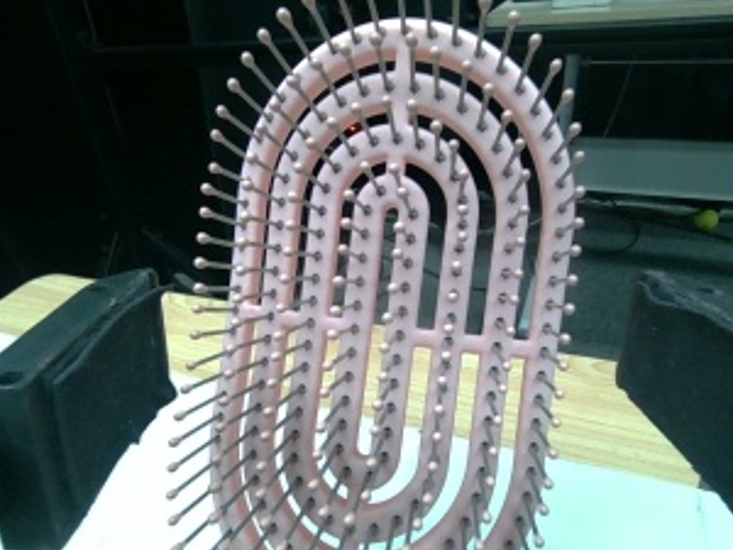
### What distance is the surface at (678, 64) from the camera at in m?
1.34 m

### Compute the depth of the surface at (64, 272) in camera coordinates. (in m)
1.32 m

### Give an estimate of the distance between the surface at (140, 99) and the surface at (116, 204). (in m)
0.26 m

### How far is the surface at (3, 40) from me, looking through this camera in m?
1.08 m

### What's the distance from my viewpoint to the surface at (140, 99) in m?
1.17 m

